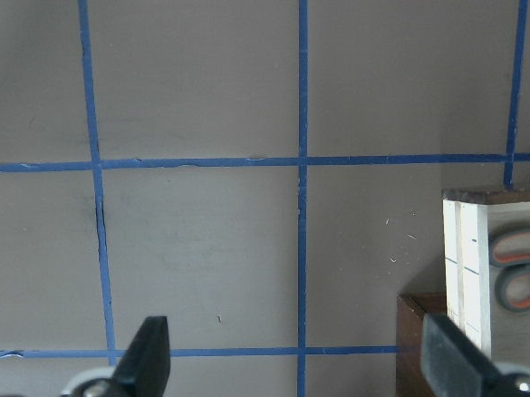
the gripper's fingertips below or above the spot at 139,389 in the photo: Above
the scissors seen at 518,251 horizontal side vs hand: Right
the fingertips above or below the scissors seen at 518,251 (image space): Below
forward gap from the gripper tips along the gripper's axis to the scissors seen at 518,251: 224 mm
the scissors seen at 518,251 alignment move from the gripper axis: 212 mm right, 39 mm down
